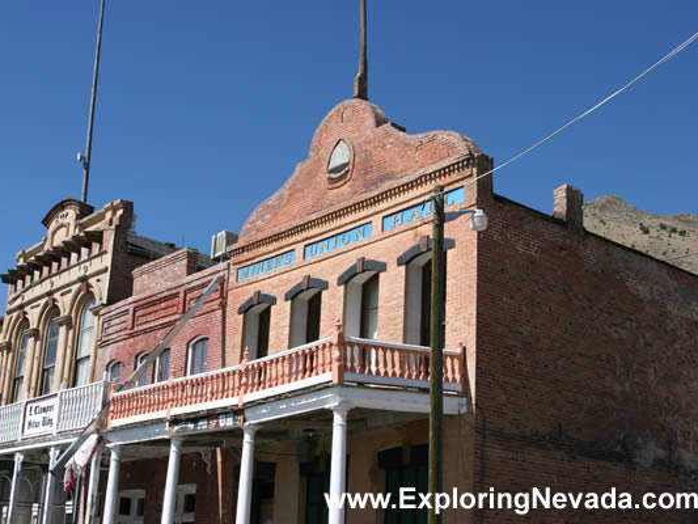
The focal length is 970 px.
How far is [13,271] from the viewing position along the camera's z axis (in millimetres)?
36576

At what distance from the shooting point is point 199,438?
71.4 feet

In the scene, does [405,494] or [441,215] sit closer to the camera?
[441,215]

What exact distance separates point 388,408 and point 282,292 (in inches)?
272

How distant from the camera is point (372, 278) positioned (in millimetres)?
20992

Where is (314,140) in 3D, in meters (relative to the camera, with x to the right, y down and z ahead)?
(-0.82, -2.91, 23.32)

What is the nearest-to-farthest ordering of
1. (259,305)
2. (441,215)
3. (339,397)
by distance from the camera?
(441,215), (339,397), (259,305)

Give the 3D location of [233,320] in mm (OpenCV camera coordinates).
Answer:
(-2906, 1469, 24453)

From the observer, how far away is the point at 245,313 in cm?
2419

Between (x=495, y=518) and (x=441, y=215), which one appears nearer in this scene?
(x=441, y=215)

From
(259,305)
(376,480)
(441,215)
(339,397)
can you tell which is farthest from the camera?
(259,305)

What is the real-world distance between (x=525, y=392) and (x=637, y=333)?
4.01 m

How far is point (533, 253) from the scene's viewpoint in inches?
753

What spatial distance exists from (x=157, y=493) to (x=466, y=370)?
1234cm

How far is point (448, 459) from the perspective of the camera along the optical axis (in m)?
17.4

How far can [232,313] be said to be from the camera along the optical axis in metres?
24.6

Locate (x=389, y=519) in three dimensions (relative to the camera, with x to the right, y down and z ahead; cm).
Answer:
(81, 511, 1929)

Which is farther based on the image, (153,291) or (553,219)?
(153,291)

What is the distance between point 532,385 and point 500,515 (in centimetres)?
258

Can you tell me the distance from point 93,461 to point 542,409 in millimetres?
11418

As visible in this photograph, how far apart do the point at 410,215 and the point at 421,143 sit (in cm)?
154

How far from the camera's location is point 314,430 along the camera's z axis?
20.4m

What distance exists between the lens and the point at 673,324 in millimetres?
21898
